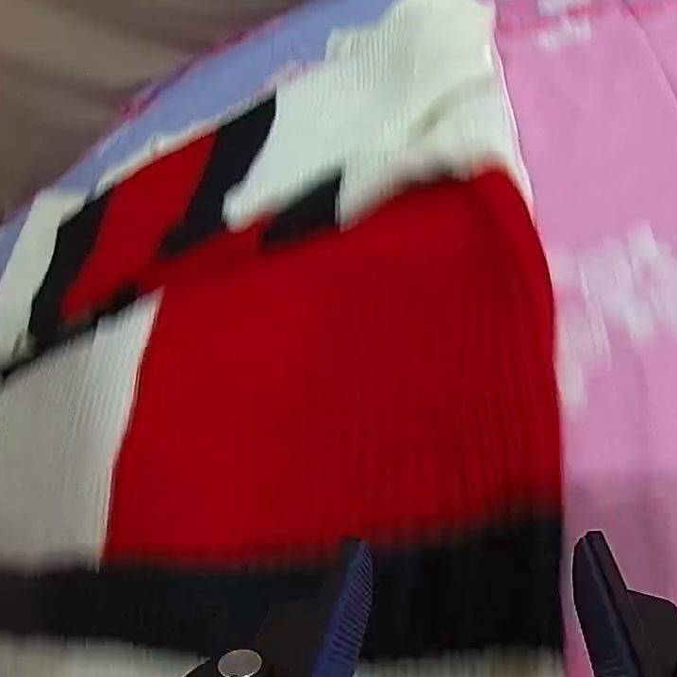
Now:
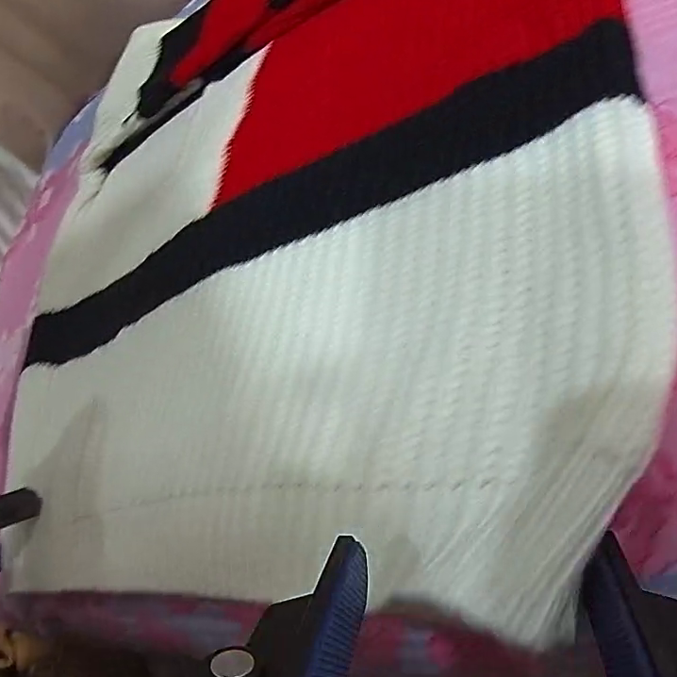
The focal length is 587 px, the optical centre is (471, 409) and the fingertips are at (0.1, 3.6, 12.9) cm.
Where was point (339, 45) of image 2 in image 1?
[230, 363]
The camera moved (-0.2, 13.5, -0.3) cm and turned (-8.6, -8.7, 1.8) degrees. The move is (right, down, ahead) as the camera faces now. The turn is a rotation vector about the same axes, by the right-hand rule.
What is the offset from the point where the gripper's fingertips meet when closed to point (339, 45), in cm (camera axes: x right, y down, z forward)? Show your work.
In image 1: (230, 363)
Lens distortion: too large to triangulate
Estimated depth ≈ 25.7 cm
Right of the camera ≈ -6.9 cm
Down from the camera ≈ -18.9 cm
From the fingertips = (right, down, depth) − fingertips = (-6.9, -18.9, 25.7) − (0.1, 3.6, 12.9) = (-7.0, -22.5, 12.8) cm
If I closed now, would that point be between the fingertips? no
